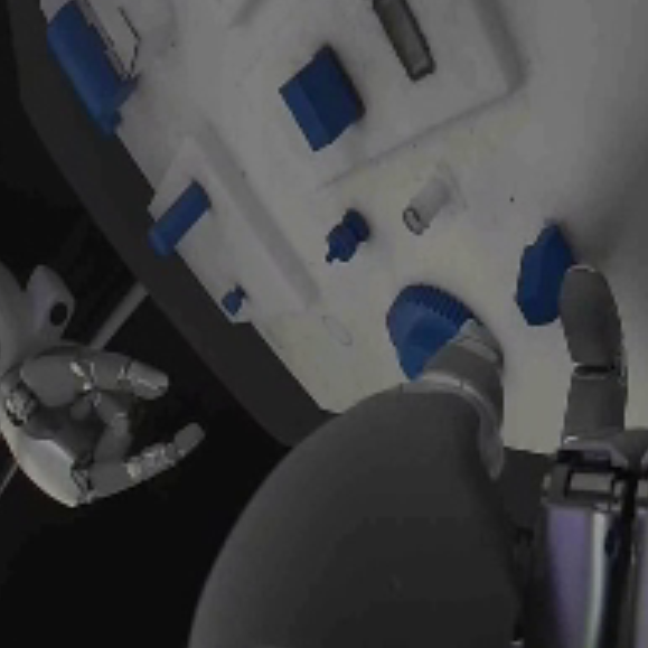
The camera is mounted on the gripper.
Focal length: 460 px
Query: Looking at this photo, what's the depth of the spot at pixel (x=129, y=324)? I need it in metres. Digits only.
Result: 1.618
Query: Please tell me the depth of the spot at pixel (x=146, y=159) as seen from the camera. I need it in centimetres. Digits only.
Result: 36.5
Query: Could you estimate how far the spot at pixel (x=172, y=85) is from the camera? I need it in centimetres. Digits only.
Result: 26.4
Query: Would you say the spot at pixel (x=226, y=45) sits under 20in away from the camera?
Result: Yes.
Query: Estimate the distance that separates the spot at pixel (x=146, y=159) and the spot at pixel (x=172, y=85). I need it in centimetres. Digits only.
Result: 11.4
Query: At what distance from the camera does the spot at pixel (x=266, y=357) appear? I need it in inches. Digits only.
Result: 20.4
